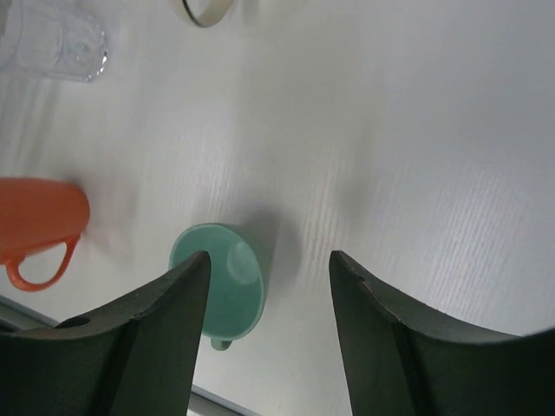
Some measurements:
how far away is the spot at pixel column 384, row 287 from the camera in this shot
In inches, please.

Approximately 4.0 in.

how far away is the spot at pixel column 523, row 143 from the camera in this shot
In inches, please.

Approximately 9.2 in.

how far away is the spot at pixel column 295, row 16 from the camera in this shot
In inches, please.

Approximately 10.7 in.

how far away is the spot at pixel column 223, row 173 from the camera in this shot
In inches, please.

Approximately 12.3 in.

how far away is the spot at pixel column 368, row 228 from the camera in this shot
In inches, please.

Approximately 10.9 in.

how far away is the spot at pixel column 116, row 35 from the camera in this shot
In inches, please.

Approximately 13.0 in.

